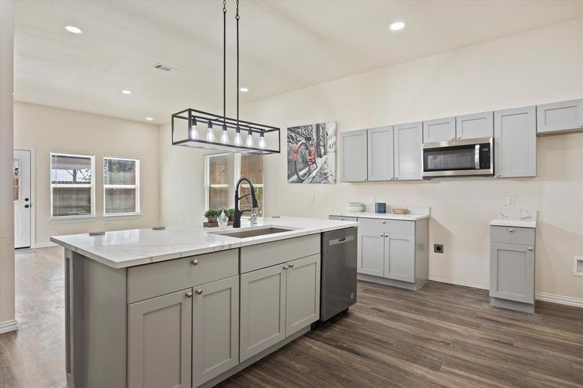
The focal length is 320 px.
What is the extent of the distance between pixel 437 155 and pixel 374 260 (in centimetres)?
156

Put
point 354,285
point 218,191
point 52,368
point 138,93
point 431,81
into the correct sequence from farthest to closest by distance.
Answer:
point 218,191, point 138,93, point 431,81, point 354,285, point 52,368

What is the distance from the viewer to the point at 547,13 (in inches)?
126

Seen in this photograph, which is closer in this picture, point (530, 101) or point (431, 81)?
point (530, 101)

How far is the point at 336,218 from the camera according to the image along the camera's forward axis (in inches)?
176

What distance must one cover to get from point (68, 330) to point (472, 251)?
4.14 m

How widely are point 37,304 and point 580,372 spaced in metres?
4.84

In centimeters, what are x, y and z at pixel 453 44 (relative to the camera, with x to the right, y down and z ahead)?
(198, -183, 386)

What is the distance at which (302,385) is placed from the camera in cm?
202

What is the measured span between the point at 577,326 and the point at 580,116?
2009 millimetres

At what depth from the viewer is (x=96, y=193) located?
24.4 ft

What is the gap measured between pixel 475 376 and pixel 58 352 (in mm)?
3034

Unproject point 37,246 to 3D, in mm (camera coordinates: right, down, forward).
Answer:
(-5282, 1085, 6582)

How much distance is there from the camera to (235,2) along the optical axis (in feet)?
9.92

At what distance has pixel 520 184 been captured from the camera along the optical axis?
3.60 meters

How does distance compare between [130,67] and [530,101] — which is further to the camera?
[130,67]

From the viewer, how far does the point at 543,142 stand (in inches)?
137

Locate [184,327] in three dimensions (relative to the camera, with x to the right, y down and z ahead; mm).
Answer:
(-590, 734, 1737)

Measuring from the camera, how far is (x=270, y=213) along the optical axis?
605 cm

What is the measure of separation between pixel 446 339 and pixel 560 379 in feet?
2.43

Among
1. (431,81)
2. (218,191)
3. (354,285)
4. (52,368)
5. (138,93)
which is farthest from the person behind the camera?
(218,191)

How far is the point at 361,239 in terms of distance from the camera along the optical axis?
4277 millimetres

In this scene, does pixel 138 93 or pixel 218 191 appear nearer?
pixel 138 93
